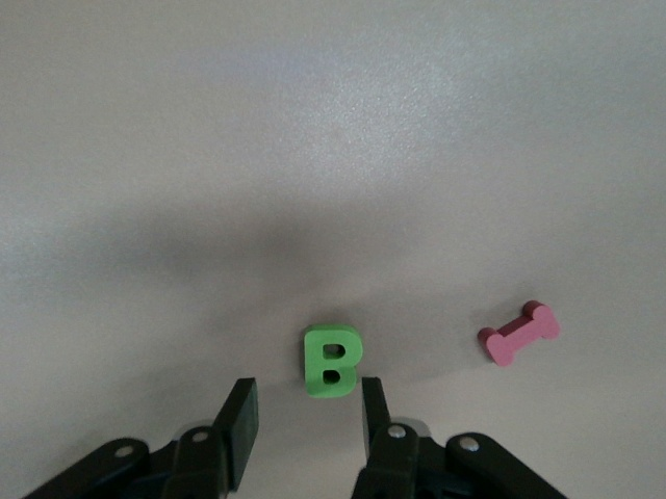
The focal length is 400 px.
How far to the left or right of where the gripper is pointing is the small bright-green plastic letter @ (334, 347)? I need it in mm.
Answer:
11 millimeters right
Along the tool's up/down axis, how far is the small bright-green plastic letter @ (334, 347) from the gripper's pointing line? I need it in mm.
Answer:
17 millimeters up
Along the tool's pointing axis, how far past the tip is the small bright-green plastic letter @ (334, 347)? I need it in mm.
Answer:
12 millimeters
